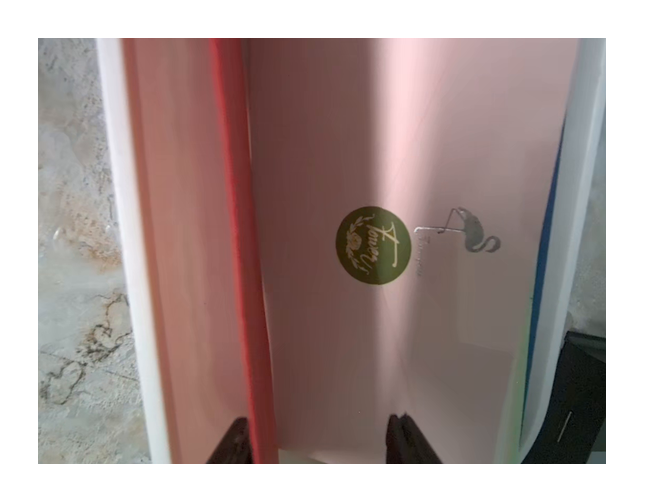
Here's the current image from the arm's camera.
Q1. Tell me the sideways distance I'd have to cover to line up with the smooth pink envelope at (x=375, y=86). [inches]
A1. right by 0.8 in

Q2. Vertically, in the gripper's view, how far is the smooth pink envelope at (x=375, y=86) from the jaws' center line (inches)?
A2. up by 3.0 in

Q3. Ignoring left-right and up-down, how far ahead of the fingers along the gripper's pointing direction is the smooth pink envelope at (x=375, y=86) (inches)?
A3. 2.7 in

